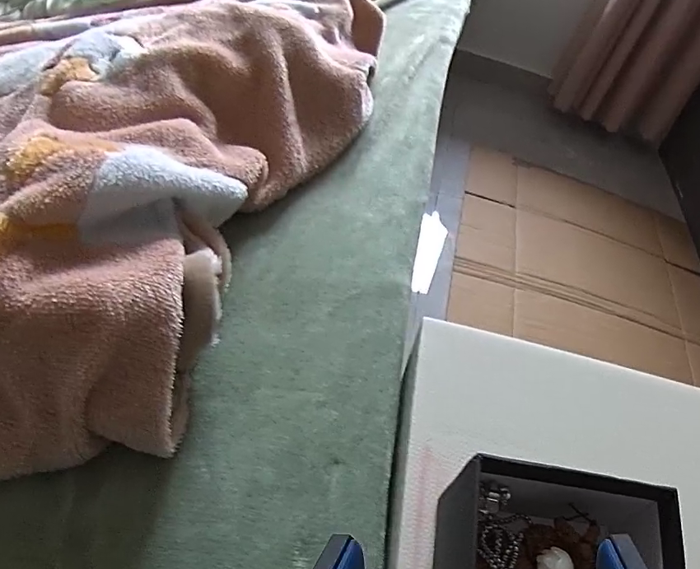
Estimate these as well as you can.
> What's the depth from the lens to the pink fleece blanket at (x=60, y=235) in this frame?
0.212 meters
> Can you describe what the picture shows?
It shows a bedroom seen from above, with a rumpled pinkish blanket on a green bed and, beside it, a white surface holding an open dark box of small trinkets.
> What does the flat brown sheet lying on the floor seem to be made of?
Corrugated cardboard
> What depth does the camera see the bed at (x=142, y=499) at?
0.211 meters
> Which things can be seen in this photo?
A fuzzy blanket on a green-covered bed, a white surface with an open dark box of jewelry-like items, a flattened brown sheet on the floor, and a curtain.
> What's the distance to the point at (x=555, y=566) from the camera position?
0.167 meters
